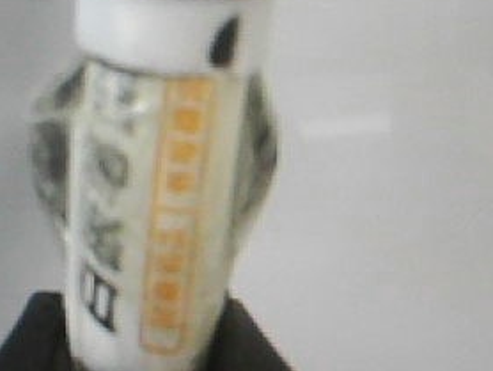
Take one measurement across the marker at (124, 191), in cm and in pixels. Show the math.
True span ≈ 2.6 cm
Edge pixels: (37, 184), (259, 203)
Span in pixels = √((259 − 37)² + (203 − 184)²) = 223 px
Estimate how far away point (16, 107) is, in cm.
14.8
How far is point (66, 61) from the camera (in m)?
0.143
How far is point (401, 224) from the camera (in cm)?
17.6
